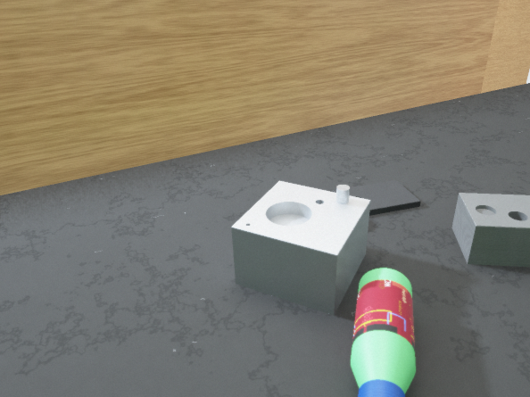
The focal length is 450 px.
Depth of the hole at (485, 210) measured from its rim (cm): 0.4
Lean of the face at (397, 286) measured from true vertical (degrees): 68
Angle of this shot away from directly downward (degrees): 60
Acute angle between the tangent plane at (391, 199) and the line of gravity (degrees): 90
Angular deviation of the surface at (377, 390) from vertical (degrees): 76
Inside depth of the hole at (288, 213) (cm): 1.4
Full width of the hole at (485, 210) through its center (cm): 2.0
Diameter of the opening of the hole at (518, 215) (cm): 1.8
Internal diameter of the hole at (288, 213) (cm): 4.3
